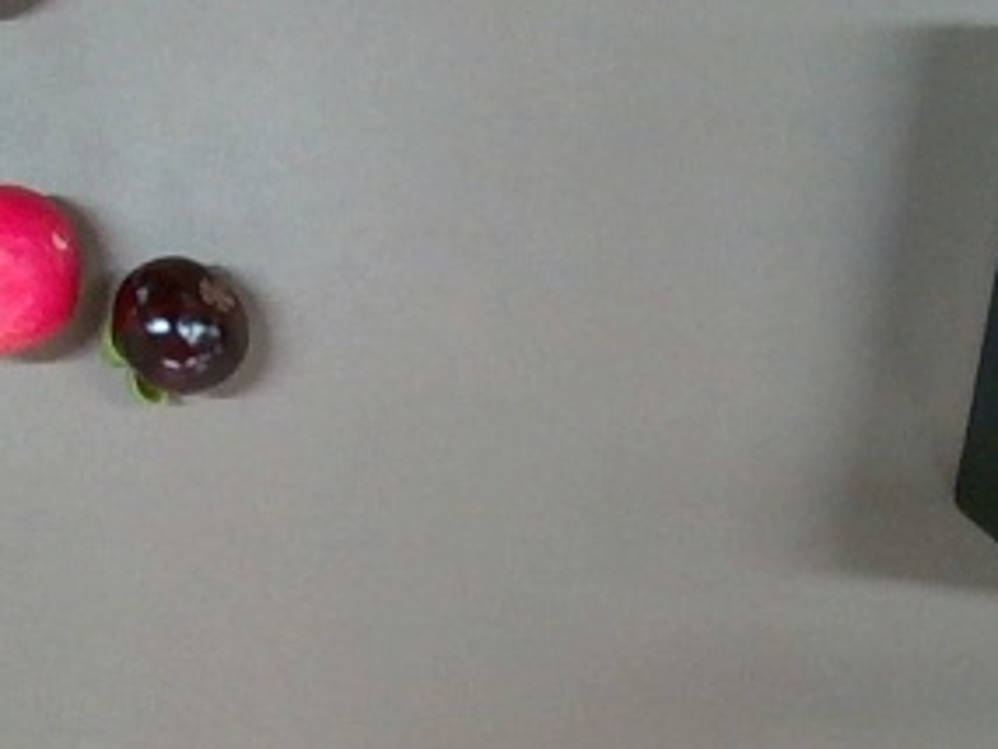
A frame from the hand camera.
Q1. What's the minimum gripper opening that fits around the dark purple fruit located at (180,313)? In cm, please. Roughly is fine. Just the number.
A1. 6

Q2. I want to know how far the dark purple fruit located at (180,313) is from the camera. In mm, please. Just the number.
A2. 582

